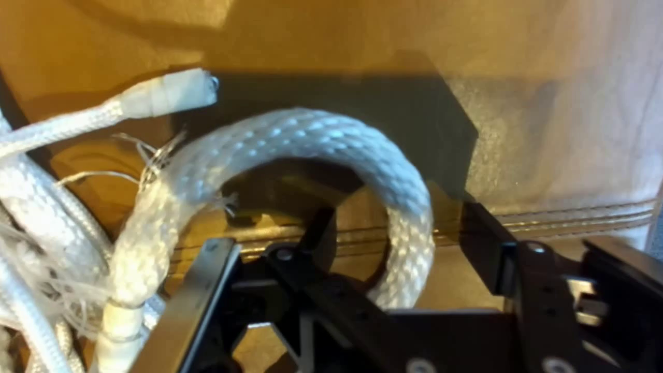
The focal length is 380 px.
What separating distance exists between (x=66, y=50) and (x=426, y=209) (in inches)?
5.26

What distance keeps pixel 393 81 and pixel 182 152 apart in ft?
0.254

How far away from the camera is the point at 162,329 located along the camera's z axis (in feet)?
0.281

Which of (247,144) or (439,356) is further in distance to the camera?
(247,144)

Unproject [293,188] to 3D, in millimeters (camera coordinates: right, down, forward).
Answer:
(-14, 1, 148)

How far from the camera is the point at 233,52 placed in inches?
4.98

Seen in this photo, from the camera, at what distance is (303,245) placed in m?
0.127

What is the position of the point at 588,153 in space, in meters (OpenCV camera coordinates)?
(0.108, -0.014, 0.160)

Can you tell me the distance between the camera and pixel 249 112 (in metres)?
0.136

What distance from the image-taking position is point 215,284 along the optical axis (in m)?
0.099

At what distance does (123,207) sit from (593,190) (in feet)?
0.641

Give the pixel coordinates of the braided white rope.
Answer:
(295, 134)

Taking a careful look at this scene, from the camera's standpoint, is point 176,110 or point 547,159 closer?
point 176,110

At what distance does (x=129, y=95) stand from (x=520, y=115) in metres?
0.141

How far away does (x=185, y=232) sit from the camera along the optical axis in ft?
0.484

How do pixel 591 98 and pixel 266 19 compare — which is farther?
pixel 591 98

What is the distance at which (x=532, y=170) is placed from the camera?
0.527 ft

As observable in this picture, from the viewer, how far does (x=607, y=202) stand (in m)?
0.173
